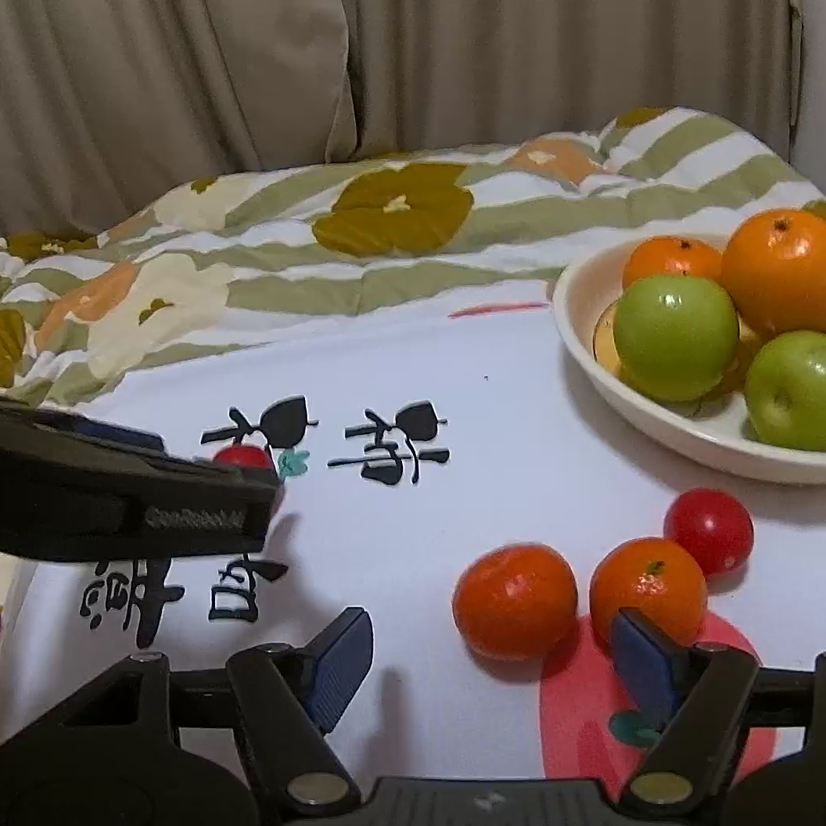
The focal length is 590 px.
[request] Set the gripper width for the tangerine at (515, 601): how wide is it?
[reply] around 3.7 centimetres
[request] Does the large glossy orange at (793, 273) or the tangerine at (515, 601) sit farther from the camera?
[reply] the large glossy orange
[request] How far away from the viewer does the cream ceramic fruit bowl sit?
[reply] around 28.9 centimetres
[request] Estimate the true distance between the cream ceramic fruit bowl at (594, 291) and the tangerine at (515, 601).
[reply] around 19.0 centimetres
